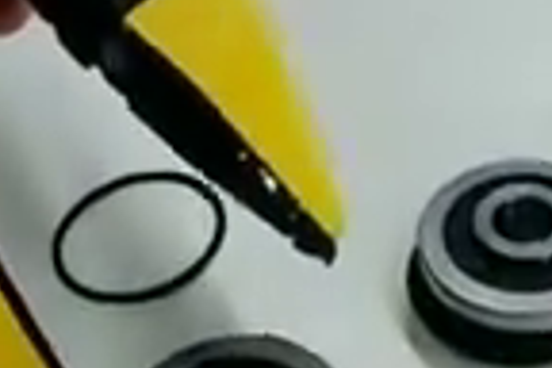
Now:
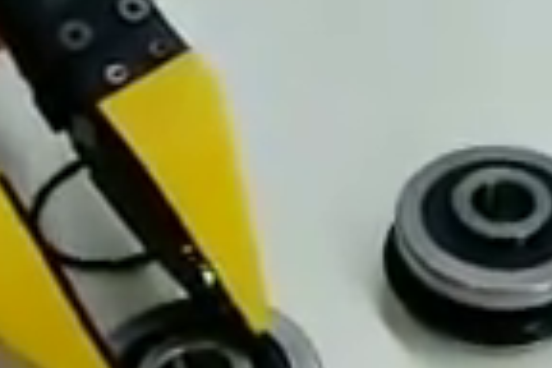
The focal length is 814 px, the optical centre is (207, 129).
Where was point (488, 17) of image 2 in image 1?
[505, 16]
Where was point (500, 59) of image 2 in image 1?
[518, 61]
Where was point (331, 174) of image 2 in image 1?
[352, 192]
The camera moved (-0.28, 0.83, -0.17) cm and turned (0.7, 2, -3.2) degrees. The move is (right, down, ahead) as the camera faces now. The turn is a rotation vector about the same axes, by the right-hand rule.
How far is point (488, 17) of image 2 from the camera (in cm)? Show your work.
Match in image 1: (505, 16)
Lens distortion: too large to triangulate
Depth by eye ≈ 24.2 cm
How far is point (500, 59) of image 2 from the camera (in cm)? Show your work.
Match in image 1: (518, 61)
Lens distortion: too large to triangulate
Depth by eye ≈ 22.3 cm
